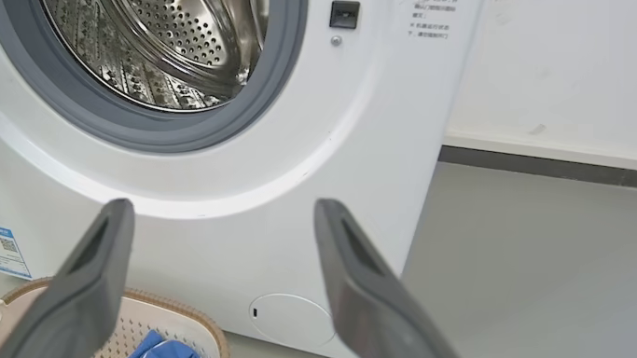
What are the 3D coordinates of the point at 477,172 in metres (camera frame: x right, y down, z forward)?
(0.342, -0.015, 1.122)

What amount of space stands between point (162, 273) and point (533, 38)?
818 millimetres

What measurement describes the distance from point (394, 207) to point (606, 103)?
2.456 feet

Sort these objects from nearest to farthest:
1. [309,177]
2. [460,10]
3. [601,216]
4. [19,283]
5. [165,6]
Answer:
[460,10] → [309,177] → [19,283] → [165,6] → [601,216]

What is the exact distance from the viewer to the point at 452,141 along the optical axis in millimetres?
1097

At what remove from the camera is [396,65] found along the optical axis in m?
0.398

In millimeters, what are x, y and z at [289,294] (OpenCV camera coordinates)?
(-38, 145, 583)

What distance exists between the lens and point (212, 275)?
1.919 ft

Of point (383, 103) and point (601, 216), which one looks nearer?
point (383, 103)

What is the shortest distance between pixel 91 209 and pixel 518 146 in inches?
35.18

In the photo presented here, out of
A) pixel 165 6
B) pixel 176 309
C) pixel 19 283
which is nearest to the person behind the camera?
pixel 176 309

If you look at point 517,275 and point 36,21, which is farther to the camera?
point 517,275

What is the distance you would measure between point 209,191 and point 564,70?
79.2 cm

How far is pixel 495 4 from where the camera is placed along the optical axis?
94.2 cm

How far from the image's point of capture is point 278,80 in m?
0.437

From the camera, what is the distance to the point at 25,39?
1.510 ft

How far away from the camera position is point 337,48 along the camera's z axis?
1.364ft

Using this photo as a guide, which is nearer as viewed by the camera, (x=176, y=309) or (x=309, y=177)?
(x=309, y=177)

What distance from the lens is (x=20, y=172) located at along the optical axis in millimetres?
530

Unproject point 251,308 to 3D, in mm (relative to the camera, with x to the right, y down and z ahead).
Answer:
(-91, 174, 612)

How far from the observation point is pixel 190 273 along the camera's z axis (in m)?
0.590

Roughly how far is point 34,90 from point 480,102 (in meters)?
0.874

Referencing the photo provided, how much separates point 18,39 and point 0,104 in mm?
98
